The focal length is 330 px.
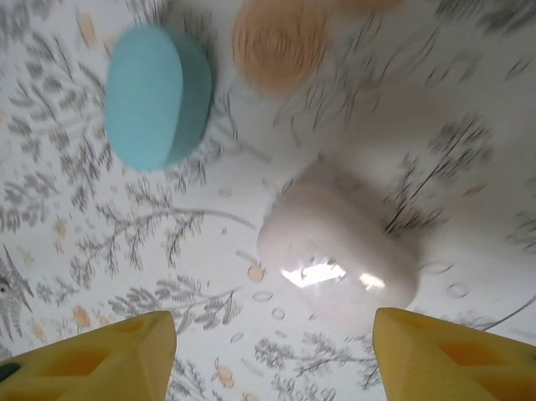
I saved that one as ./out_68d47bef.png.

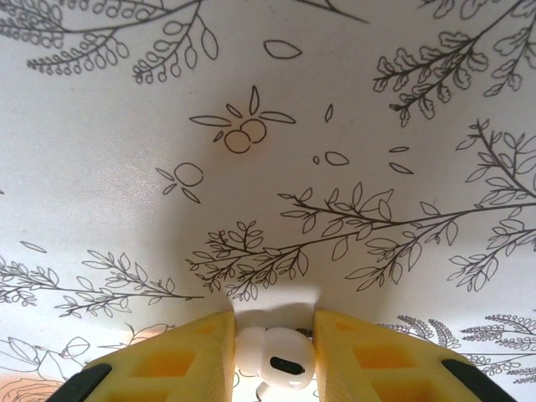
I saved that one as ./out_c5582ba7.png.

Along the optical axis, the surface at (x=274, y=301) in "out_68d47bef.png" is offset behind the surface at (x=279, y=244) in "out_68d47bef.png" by 3 centimetres.
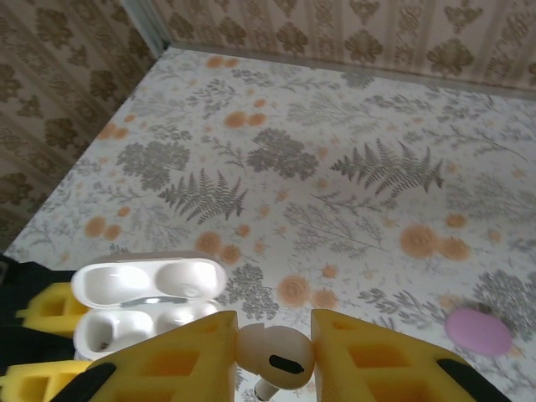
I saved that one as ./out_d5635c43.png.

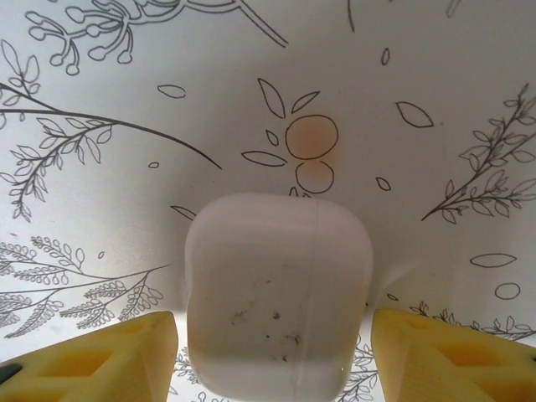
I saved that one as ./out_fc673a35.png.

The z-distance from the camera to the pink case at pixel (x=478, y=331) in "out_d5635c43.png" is 34 centimetres.
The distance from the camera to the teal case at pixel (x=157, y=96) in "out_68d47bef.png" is 13 centimetres.
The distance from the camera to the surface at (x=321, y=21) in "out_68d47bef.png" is 12 centimetres.
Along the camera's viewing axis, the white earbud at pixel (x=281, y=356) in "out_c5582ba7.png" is 8 centimetres out.
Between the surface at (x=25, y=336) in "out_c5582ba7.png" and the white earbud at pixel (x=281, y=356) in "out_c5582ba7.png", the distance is 7 centimetres.
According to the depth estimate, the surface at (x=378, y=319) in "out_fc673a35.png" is 9 centimetres from the camera.
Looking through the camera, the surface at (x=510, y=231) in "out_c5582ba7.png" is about 8 centimetres away.
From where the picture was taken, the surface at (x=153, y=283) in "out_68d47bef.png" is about 19 centimetres away.
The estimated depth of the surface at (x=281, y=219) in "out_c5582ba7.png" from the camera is 7 centimetres.
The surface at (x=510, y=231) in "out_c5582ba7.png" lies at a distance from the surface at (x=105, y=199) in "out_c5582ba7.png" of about 9 centimetres.
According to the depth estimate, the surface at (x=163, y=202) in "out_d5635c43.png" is 55 centimetres from the camera.
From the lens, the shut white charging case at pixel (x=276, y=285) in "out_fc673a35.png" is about 8 centimetres away.
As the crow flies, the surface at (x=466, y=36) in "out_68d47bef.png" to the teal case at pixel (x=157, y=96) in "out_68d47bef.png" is 11 centimetres.
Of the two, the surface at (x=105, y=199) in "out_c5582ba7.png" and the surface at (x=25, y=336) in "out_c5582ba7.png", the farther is the surface at (x=25, y=336) in "out_c5582ba7.png".
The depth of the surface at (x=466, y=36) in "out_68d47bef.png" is 10 centimetres.
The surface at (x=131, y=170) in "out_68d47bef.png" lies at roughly 18 centimetres from the camera.
